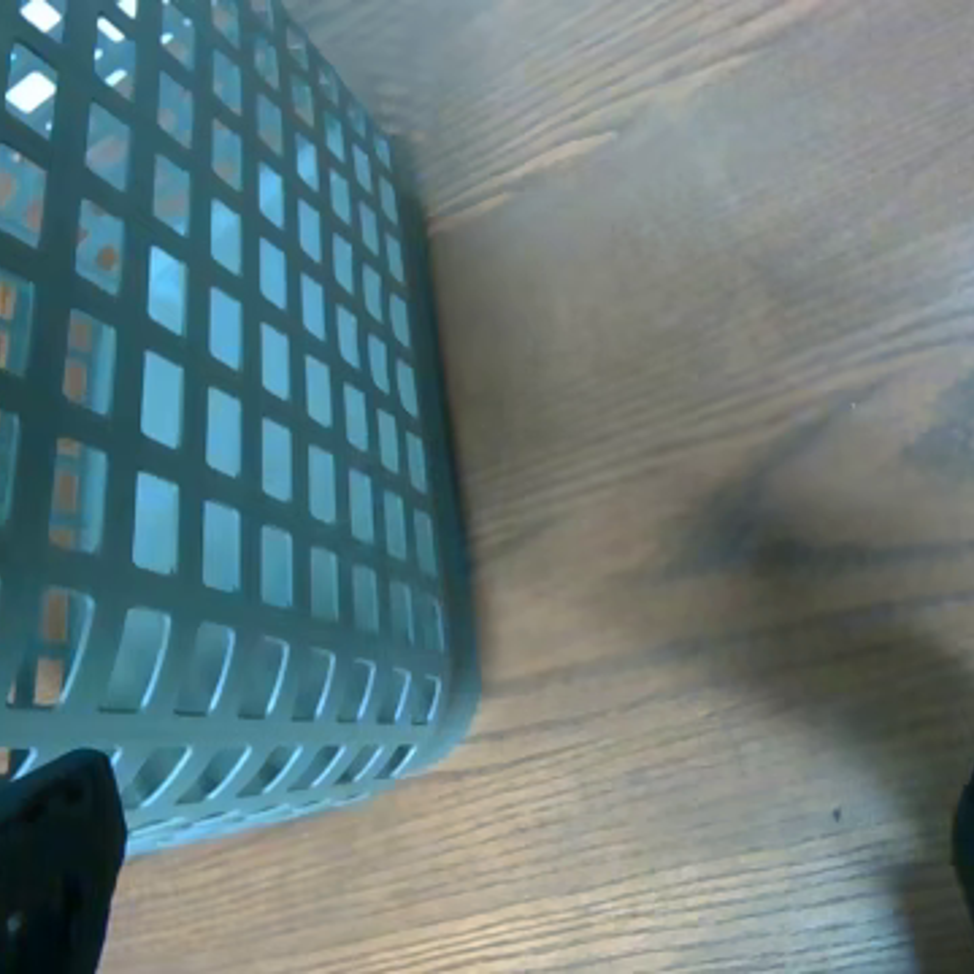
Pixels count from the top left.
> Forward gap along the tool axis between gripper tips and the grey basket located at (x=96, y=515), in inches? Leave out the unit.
4.2
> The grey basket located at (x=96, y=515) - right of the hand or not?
No
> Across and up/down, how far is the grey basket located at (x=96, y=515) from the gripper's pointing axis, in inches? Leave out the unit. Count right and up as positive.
[-3.9, -0.9]
